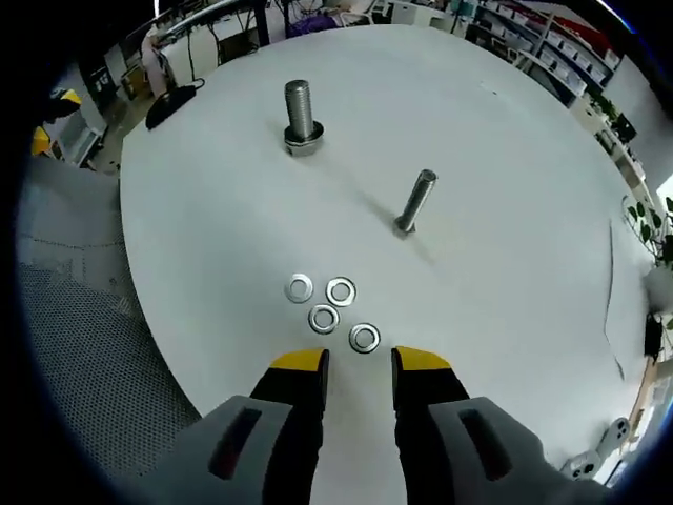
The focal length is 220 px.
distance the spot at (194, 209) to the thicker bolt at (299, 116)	12.2 cm
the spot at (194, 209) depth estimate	16.0 cm
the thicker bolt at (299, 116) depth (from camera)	14.8 cm
